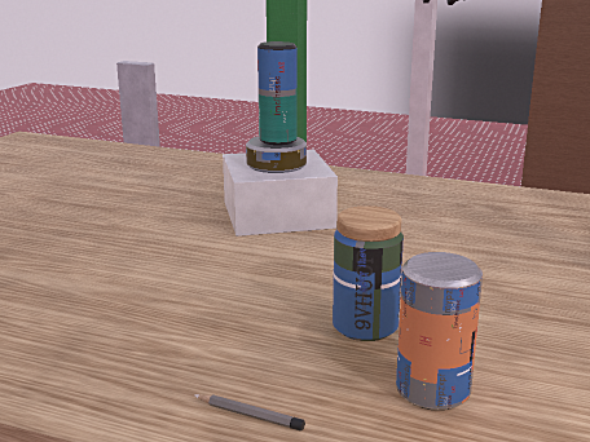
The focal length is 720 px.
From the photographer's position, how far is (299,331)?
0.739 meters

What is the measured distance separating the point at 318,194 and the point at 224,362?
35.4 cm

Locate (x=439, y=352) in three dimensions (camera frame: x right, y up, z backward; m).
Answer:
(0.118, -0.107, -0.587)

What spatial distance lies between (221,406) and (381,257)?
199 millimetres

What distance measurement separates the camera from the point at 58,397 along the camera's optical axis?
63.7 cm

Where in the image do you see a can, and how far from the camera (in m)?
[277, 92], 0.962 m

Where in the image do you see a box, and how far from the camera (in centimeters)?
(280, 197), 97.1 centimeters

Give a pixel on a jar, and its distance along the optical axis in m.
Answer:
(368,273), 0.686 m

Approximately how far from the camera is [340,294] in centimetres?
70.9

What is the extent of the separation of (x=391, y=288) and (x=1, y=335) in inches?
15.40

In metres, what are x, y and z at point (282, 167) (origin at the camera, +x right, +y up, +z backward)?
(-0.016, 0.073, -0.984)

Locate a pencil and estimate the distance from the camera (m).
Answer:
[254,411], 0.601 m

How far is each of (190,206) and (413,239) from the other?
34.3 cm

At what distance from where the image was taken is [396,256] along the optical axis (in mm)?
692

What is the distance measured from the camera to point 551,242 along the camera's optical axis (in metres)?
0.956

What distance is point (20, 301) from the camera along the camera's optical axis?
31.71 inches

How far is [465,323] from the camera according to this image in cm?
58.2

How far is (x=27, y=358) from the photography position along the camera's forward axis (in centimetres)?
69.6
